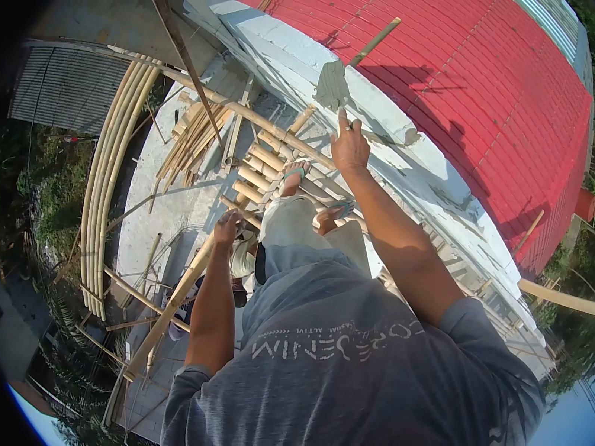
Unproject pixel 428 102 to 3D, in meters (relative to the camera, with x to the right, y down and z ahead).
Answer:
(1.346, -1.308, 1.891)

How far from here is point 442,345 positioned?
0.578ft

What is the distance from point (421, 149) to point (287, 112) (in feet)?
7.223

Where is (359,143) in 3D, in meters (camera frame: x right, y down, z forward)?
(0.134, -0.177, 0.471)

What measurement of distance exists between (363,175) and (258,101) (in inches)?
98.30

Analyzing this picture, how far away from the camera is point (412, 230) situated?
349 millimetres

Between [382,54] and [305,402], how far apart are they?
9.011 feet

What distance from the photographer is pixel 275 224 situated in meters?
0.718

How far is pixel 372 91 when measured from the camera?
523 millimetres

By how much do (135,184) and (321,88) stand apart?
11.086 feet

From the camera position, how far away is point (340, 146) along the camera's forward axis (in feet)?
1.556

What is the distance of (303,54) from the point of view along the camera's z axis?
48.1 cm

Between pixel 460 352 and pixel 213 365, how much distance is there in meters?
0.294

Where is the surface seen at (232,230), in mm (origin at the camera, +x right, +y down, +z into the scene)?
(-181, 19, 614)

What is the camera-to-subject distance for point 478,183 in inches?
79.95

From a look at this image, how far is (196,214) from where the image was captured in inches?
117.43

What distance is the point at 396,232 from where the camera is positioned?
1.185ft
